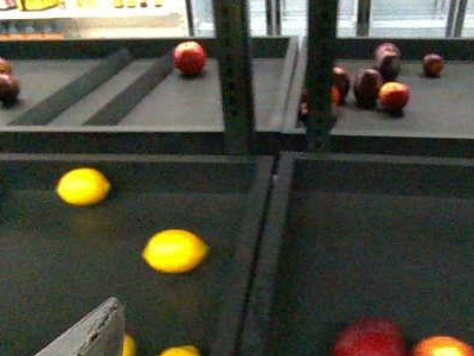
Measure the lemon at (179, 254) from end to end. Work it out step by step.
Real span ~ 8.2 cm
Edge pixels: (151, 240), (200, 264)
Span in pixels = sqrt((200 - 151)**2 + (264 - 240)**2) = 55 px
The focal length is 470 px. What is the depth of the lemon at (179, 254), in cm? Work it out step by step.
Depth = focal length * real span / span in pixels = 470 * 8.2 / 55 = 70.1 cm
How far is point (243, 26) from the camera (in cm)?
75.5
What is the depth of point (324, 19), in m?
0.75
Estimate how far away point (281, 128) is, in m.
0.94
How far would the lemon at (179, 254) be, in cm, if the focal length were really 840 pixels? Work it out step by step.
Depth = focal length * real span / span in pixels = 840 * 8.2 / 55 = 125.2 cm
